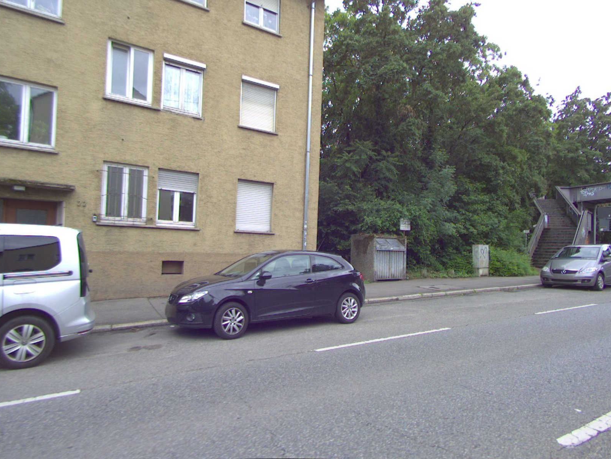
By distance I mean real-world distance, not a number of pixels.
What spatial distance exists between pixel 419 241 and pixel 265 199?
8.20 metres

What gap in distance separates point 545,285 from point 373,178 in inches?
315

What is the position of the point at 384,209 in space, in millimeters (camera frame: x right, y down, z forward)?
(3348, -842, 16243)

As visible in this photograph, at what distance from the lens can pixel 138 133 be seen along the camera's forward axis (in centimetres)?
908

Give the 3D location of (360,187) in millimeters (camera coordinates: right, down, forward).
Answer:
(2502, -1851, 17505)

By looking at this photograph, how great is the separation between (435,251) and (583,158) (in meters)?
24.9

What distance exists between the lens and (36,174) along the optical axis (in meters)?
7.88

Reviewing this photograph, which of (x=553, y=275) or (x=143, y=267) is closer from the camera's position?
(x=143, y=267)

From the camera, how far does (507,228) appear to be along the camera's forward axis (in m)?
19.6

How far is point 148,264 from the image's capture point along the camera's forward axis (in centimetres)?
921

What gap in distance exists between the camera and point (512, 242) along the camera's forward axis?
23.5 metres

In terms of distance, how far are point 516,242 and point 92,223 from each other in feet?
73.2

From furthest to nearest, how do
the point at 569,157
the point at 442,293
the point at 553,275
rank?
the point at 569,157, the point at 553,275, the point at 442,293

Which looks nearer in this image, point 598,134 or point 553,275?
point 553,275

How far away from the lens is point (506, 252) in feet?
60.6

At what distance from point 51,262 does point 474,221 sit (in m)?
17.0

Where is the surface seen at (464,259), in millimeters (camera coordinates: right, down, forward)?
(7212, 1300, 17581)

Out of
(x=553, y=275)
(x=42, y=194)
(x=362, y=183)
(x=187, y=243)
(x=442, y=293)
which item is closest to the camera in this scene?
(x=42, y=194)

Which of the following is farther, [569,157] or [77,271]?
[569,157]

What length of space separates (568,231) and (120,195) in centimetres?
2613

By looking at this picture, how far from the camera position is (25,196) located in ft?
25.7

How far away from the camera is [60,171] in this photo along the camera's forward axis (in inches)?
320

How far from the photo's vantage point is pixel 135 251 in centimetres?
905
